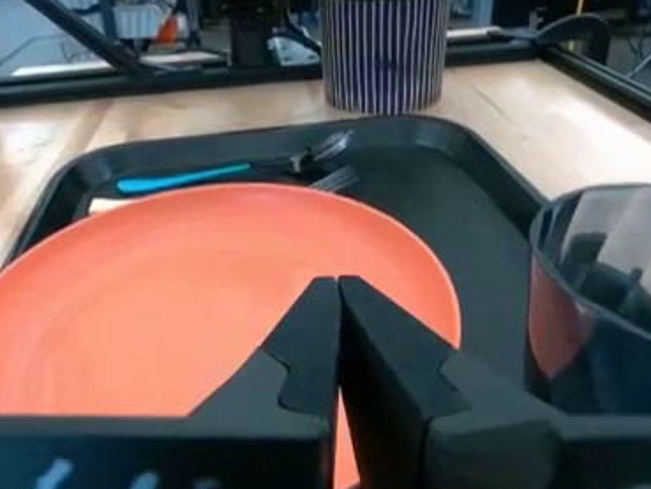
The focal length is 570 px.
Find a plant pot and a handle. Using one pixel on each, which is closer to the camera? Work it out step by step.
Plant pot: at (383, 32), depth ≈ 52.6 cm
Handle: at (230, 170), depth ≈ 47.2 cm
Depths: 47.2 < 52.6
Closer to the camera: handle
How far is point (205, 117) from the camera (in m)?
0.605
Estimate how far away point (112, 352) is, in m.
0.295
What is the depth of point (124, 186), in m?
0.463
